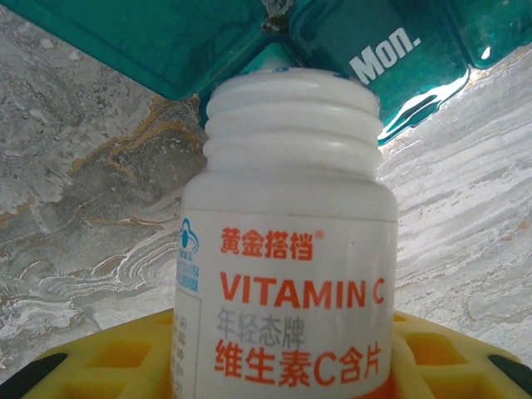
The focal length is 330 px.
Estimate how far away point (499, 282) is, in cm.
14.9
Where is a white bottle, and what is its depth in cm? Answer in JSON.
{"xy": [288, 232], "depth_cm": 5.2}
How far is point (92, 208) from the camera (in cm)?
11.4
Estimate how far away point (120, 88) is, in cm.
9.4
